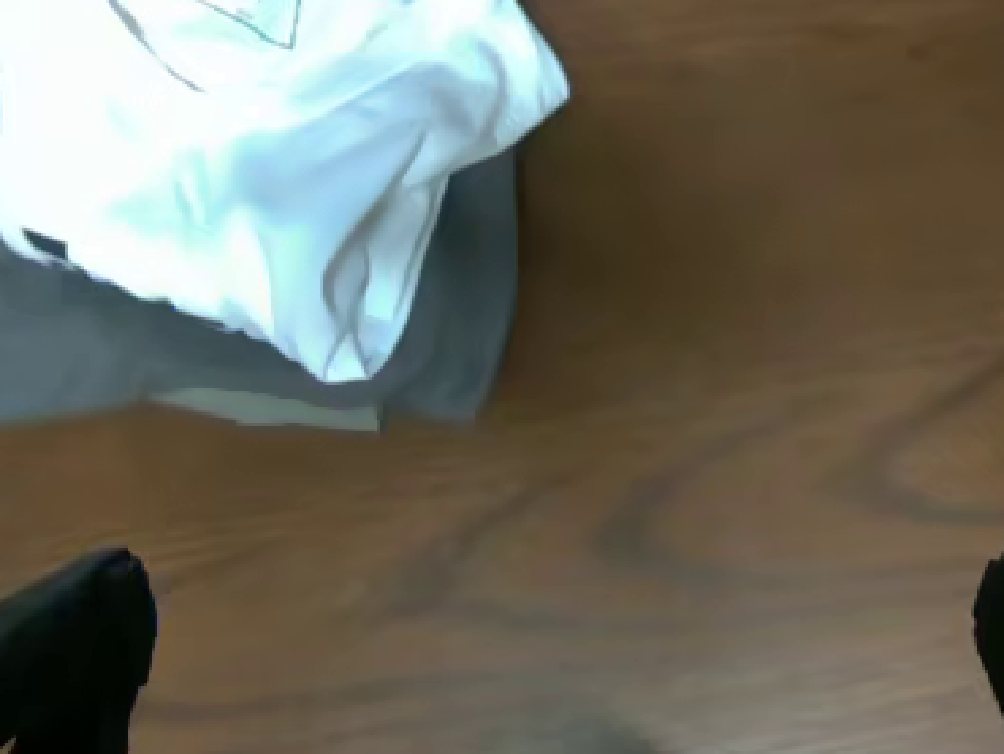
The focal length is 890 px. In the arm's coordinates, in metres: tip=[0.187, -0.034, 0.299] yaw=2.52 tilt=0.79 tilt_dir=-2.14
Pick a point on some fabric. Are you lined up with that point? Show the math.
Fabric: pixel (52, 348)
Where the gripper would land if it went straight down: (602, 587)
Error right in the image ≈ -0.232 m
Error up in the image ≈ 0.094 m
Image right, in the arm's axes = (cos(yaw), sin(yaw)) = (cos(2.52), sin(2.52)) = (-0.813, 0.582)
Image up, in the arm's axes = (-sin(yaw), cos(yaw)) = (-0.582, -0.813)
Move = error right × image right + error up × image up = -0.232 × (-0.813, 0.582) + 0.094 × (-0.582, -0.813) = (0.134, -0.211) m
Goal = tip + move = (0.187, -0.034) + (0.134, -0.211) = (0.321, -0.245) m
Distance to move = √(0.134² + (-0.211)²) = 0.250 m
Lined up (within 0.02 m)? 0.250 ≥ 0.02, so no
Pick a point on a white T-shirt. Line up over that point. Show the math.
White T-shirt: pixel (269, 47)
Where the gripper would land if it went straight down: (602, 587)
Error right in the image ≈ -0.134 m
Error up in the image ≈ 0.210 m
Image right, in the arm's axes = (cos(yaw), sin(yaw)) = (cos(2.52), sin(2.52)) = (-0.813, 0.582)
Image up, in the arm's axes = (-sin(yaw), cos(yaw)) = (-0.582, -0.813)
Move = error right × image right + error up × image up = -0.134 × (-0.813, 0.582) + 0.210 × (-0.582, -0.813) = (-0.013, -0.249) m
Goal = tip + move = (0.187, -0.034) + (-0.013, -0.249) = (0.174, -0.283) m
Distance to move = √((-0.013)² + (-0.249)²) = 0.249 m
Lined up already (within 0.02 m)? 0.249 ≥ 0.02, so no
